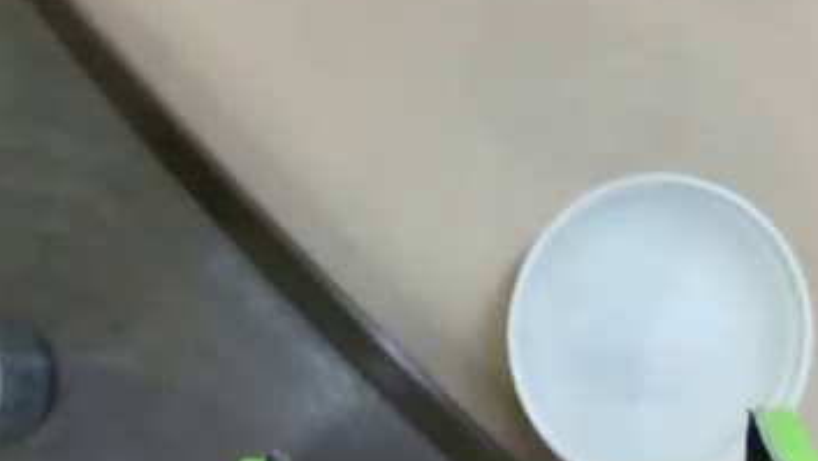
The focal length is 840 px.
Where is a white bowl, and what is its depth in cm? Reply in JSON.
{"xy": [659, 318], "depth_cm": 30.8}
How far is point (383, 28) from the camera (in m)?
0.334
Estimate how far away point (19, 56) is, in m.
0.318
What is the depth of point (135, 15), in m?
0.327
